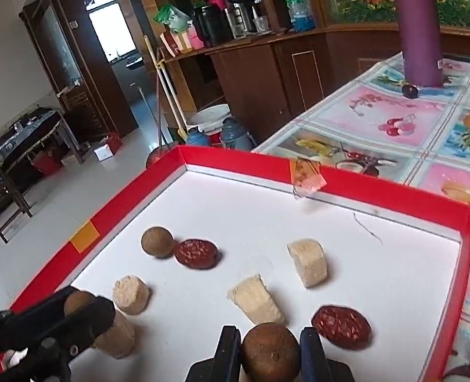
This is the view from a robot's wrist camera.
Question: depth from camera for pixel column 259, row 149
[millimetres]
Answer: 317 millimetres from the camera.

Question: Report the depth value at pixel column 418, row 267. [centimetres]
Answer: Around 15.7 centimetres.

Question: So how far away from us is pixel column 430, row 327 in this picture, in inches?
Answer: Its depth is about 4.9 inches.

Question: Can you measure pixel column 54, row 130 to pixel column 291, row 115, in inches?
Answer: Roughly 110.1 inches.

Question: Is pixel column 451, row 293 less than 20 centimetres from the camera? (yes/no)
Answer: yes

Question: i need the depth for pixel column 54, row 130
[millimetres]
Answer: The depth is 3092 millimetres.

